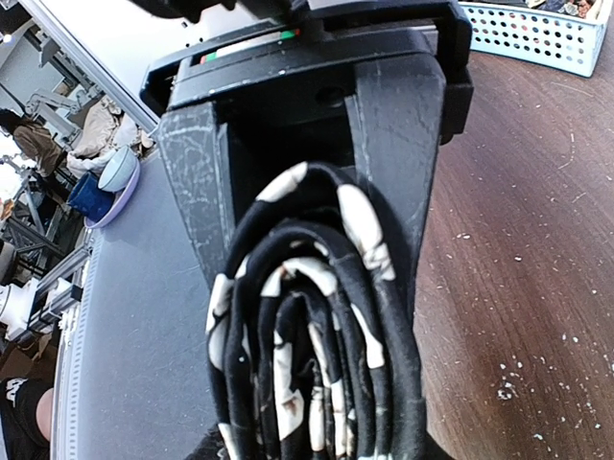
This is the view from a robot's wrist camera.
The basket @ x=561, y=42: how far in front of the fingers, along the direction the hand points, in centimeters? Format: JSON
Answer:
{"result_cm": 26.4}
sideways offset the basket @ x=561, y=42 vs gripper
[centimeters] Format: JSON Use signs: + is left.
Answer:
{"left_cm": -29.3}
